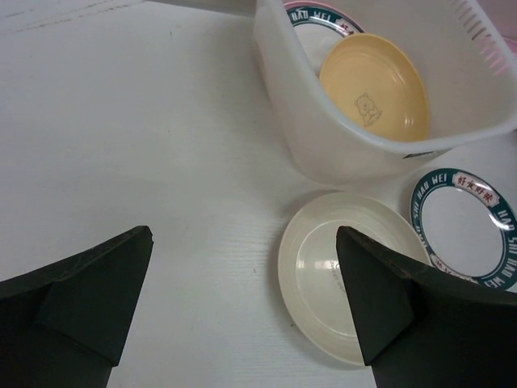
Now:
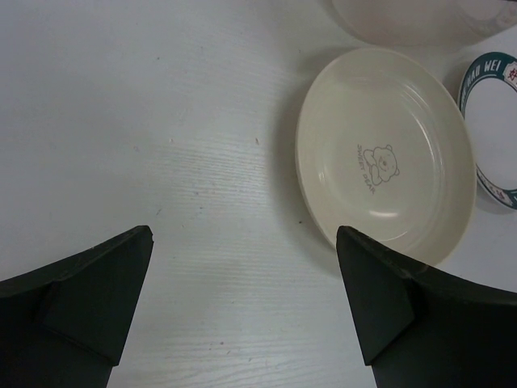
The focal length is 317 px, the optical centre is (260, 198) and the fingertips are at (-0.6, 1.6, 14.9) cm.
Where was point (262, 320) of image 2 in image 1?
out of view
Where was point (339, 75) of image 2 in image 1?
[309, 215]
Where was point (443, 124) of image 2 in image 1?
[400, 234]
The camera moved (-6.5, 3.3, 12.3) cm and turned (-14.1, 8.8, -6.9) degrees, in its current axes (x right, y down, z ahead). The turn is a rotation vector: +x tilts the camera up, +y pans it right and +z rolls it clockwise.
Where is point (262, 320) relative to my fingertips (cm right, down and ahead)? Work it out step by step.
Match in image 1: out of view, so can't triangulate
Depth ≈ 23.3 cm
Right of the camera = (x − centre x) × depth / focal length = (262 − 260) × 23.3 / 317 = 0.1 cm
Down from the camera = (y − centre y) × depth / focal length = (320 − 198) × 23.3 / 317 = 9.0 cm
Offset = (right, down, depth) − fingertips = (0.1, 9.0, 23.3) − (-0.6, 1.6, 14.9) = (0.7, 7.4, 8.4) cm
Between the fingers? no
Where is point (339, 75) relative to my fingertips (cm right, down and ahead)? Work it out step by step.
Match in image 1: (309, 215)
Lens distortion: small
With the camera's turn undone = (309, 215) rotated by (14.1, -8.8, 6.9) degrees = (263, 139)
Shift in x = 263 − 339 = -76 px
Pixels from centre = 263 − 260 = 3 px
Depth = (focal length × move right − pixels from centre × move ahead) / shift = (317 × (-6.5) − 3 × 12.3) / (-76) = (-2060.5 − 36.9) / (-76) = -2097.4 / (-76) = 27.6 cm
Right of the camera = (x − centre x) × depth / focal length = (339 − 260) × 27.6 / 317 = 6.9 cm
Down from the camera = (y − centre y) × depth / focal length = (75 − 198) × 27.6 / 317 = -10.7 cm
Offset = (right, down, depth) − fingertips = (6.9, -10.7, 27.6) − (-0.6, 1.6, 14.9) = (7.5, -12.3, 12.7) cm
Between the fingers? no
